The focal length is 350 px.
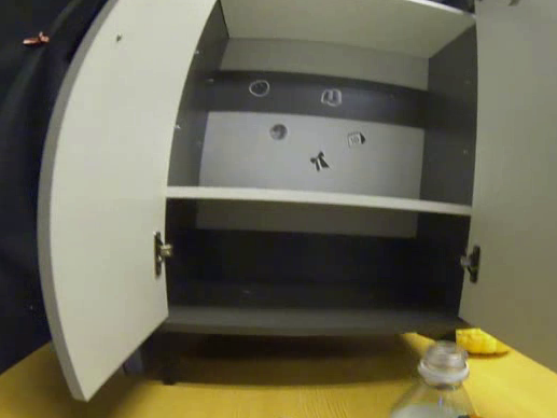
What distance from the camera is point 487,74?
0.977 feet

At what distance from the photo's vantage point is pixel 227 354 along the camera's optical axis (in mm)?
379

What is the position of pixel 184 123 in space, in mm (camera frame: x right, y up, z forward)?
(-109, 109, 368)

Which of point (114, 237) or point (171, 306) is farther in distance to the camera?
point (171, 306)

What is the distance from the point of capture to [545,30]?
20.2 centimetres

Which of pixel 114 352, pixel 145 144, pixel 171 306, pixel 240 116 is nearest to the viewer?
pixel 114 352

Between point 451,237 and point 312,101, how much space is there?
29.1cm

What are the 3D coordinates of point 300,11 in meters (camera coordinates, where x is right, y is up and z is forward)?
(0.005, 0.318, 0.415)

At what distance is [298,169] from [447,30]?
1.039 feet

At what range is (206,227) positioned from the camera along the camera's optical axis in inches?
17.86

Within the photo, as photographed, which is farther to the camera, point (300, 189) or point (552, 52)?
point (300, 189)

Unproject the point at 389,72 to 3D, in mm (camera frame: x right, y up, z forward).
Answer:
(155, 249, 484)

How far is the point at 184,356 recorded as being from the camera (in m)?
0.368

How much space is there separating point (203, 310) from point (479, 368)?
333 millimetres

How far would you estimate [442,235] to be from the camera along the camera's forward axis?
0.373 m

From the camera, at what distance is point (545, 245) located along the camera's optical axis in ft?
0.656

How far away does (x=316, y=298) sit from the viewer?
1.229 ft

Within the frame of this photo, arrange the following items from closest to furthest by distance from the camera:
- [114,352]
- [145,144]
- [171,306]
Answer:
[114,352], [145,144], [171,306]

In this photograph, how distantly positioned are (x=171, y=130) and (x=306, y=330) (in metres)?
0.238

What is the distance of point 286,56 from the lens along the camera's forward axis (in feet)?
1.571

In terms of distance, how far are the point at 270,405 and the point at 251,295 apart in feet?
0.477

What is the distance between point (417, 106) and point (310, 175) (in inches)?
8.20

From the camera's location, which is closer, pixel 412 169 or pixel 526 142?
pixel 526 142
